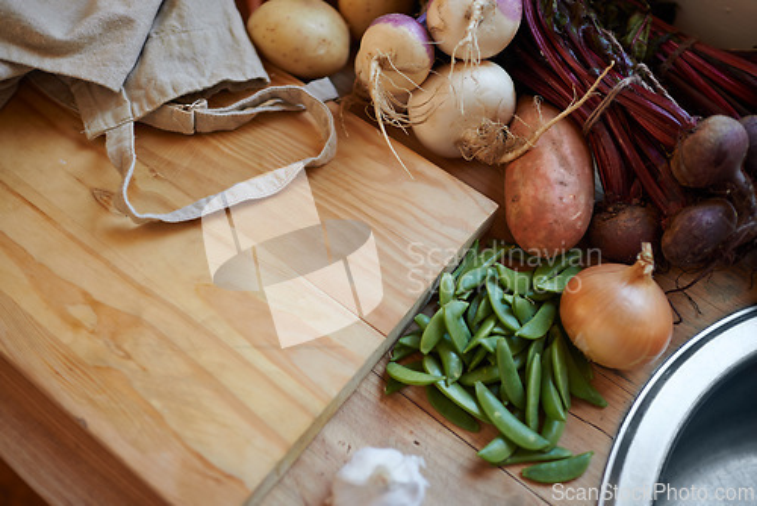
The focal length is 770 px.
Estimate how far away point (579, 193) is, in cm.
62.8
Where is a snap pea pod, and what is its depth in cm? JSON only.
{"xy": [533, 391], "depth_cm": 55.8}
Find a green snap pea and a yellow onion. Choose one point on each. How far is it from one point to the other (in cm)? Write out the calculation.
Green snap pea: pixel (560, 370), depth ≈ 57.1 cm
Yellow onion: pixel (618, 312), depth ≈ 55.7 cm
Gap in the image plane ≈ 5.9 cm
Depth gap = 57.1 − 55.7 = 1.4 cm
Straight-line distance = √(gap in the image plane² + depth gap²) = √(5.9² + 1.4²) = 6.1 cm
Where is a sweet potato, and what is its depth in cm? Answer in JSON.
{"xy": [548, 184], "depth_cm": 62.4}
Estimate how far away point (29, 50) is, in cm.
61.6
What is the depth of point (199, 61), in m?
0.66
